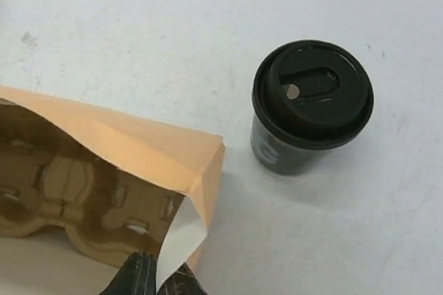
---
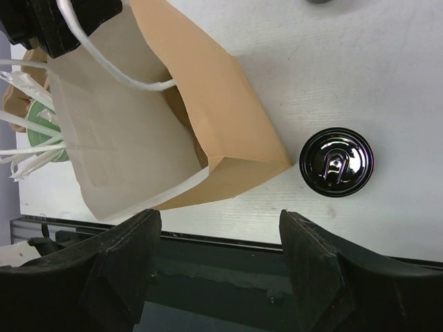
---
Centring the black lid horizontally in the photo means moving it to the left.
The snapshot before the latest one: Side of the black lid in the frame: right.
